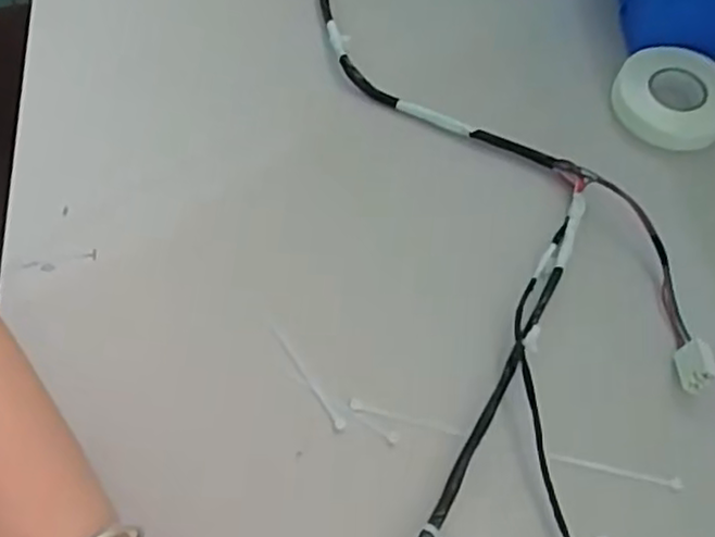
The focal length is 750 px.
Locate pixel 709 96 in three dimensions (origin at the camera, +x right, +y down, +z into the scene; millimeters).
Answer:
(264, -130, 569)

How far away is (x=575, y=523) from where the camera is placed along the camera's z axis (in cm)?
43.8

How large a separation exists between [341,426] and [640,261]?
0.226m

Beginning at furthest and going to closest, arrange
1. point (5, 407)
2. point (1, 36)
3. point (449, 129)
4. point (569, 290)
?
1. point (1, 36)
2. point (449, 129)
3. point (569, 290)
4. point (5, 407)

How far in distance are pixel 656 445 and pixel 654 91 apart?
26.7 cm

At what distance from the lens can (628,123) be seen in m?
0.569

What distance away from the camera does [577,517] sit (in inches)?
17.26

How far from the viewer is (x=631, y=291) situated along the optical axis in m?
0.499

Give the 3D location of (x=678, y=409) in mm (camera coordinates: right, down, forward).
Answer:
(196, 86, 468)

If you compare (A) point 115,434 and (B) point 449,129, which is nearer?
(A) point 115,434

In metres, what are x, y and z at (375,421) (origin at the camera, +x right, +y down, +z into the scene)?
(0.011, 0.093, 0.463)

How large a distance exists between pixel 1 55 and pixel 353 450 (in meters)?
0.998

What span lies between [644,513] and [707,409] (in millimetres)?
79

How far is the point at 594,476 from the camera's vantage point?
0.449 metres

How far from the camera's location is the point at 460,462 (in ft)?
1.443

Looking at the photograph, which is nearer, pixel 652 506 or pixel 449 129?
pixel 652 506

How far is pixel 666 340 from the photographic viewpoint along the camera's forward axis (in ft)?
1.599

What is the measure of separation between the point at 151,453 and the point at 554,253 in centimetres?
29.0

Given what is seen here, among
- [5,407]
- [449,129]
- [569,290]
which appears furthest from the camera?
[449,129]

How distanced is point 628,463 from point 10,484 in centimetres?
33.6

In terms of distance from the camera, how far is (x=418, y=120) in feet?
1.872

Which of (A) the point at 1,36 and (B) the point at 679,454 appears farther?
(A) the point at 1,36

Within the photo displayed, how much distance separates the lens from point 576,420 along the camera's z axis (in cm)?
45.9
